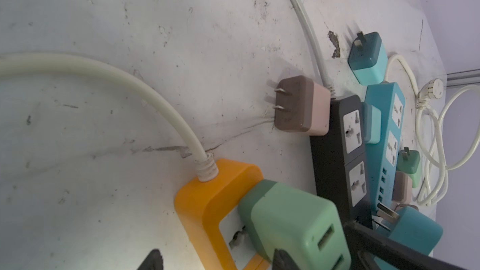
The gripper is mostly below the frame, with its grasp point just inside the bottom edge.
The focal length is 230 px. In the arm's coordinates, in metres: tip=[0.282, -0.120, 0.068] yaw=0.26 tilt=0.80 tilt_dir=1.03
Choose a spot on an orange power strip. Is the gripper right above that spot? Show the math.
Orange power strip: at (207, 194)
Going straight down, the gripper lands at: (166, 229)
Gap right in the image ≈ 0.012 m
Gap up in the image ≈ 0.023 m
Image right, in the arm's axes = (cos(yaw), sin(yaw)) = (cos(0.26), sin(0.26)) = (0.966, 0.257)
Image up, in the arm's axes = (-sin(yaw), cos(yaw)) = (-0.257, 0.966)
Move = gap right × image right + gap up × image up = 0.012 × (0.966, 0.257) + 0.023 × (-0.257, 0.966) = (0.006, 0.025) m
Target = tip + move = (0.282, -0.120) + (0.006, 0.025) = (0.288, -0.095) m
Distance to move = √(0.006² + 0.025²) = 0.026 m
Lined up (within 0.02 m)? 0.026 ≥ 0.02, so no
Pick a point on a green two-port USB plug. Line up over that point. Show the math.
Green two-port USB plug: at (288, 226)
Going straight down, the gripper lands at: (166, 229)
Gap right in the image ≈ 0.025 m
Gap up in the image ≈ 0.014 m
Image right, in the arm's axes = (cos(yaw), sin(yaw)) = (cos(0.26), sin(0.26)) = (0.966, 0.257)
Image up, in the arm's axes = (-sin(yaw), cos(yaw)) = (-0.257, 0.966)
Move = gap right × image right + gap up × image up = 0.025 × (0.966, 0.257) + 0.014 × (-0.257, 0.966) = (0.021, 0.020) m
Target = tip + move = (0.282, -0.120) + (0.021, 0.020) = (0.303, -0.100) m
Distance to move = √(0.021² + 0.020²) = 0.029 m
Lined up already (within 0.02 m)? 0.029 ≥ 0.02, so no
